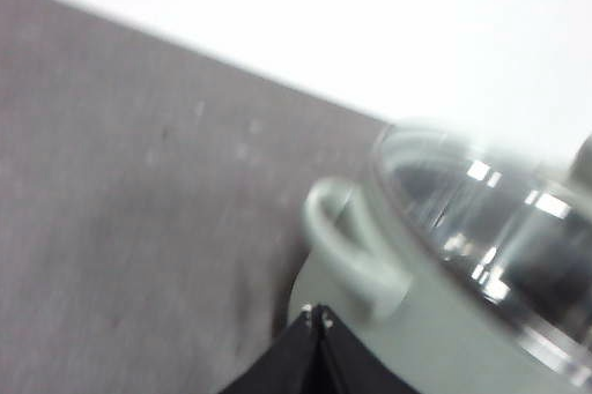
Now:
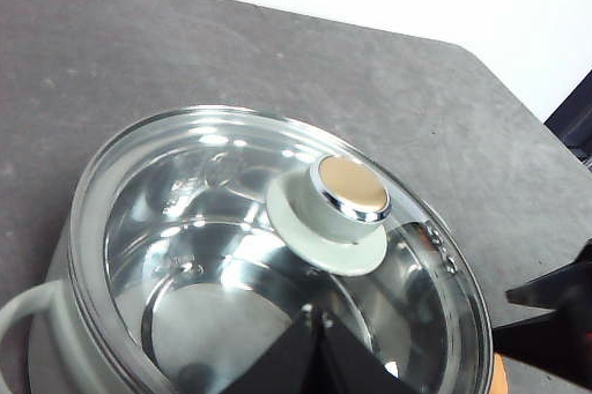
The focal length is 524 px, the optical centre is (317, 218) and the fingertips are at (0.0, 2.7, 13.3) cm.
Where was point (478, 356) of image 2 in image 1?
out of view
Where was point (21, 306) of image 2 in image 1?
[327, 195]
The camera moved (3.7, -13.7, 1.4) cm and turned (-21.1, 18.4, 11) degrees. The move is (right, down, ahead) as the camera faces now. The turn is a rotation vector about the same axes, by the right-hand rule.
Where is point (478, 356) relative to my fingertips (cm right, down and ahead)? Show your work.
Match in image 1: out of view, so can't triangulate
Depth ≈ 30.0 cm
Right of the camera = (x - centre x) * depth / focal length = (478 - 317) * 30.0 / 524 = 9.2 cm
Down from the camera = (y - centre y) * depth / focal length = (356 - 218) * 30.0 / 524 = 7.9 cm
Offset = (right, down, depth) - fingertips = (9.2, 7.9, 30.0) - (0.0, 2.7, 13.3) = (9.2, 5.2, 16.7) cm
Would the fingertips close on that exact spot? no
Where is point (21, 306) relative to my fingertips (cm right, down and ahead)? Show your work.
Match in image 1: (327, 195)
Lens distortion: small
Corrected for the turn = (327, 195) rotated by (21.1, -18.4, -11) degrees = (119, -2)
Shift in y = -2 - 306 = -308 px
Pixels from centre = -2 - 218 = -220 px
Depth = (focal length * move down - pixels from centre * move ahead) / shift = (524 * (-13.7) - (-220) * 1.4) / (-308) = (-7178.8 - (-308)) / (-308) = -6870.8 / (-308) = 22.3 cm
Right of the camera = (x - centre x) * depth / focal length = (21 - 317) * 22.3 / 524 = -12.6 cm
Down from the camera = (y - centre y) * depth / focal length = (306 - 218) * 22.3 / 524 = 3.7 cm
Offset = (right, down, depth) - fingertips = (-12.6, 3.7, 22.3) - (0.0, 2.7, 13.3) = (-12.6, 1.0, 9.0) cm
Would the fingertips close on that exact spot? no
